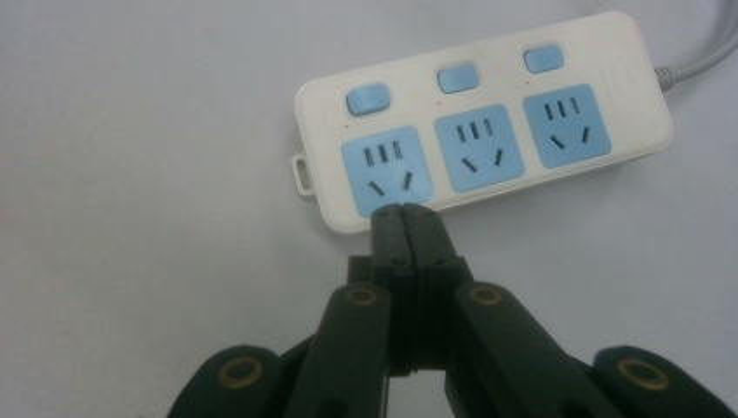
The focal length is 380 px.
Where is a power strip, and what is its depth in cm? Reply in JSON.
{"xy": [483, 122], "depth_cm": 16.9}
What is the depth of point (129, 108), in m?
0.192
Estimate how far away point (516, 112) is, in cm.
17.0
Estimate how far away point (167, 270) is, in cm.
18.3
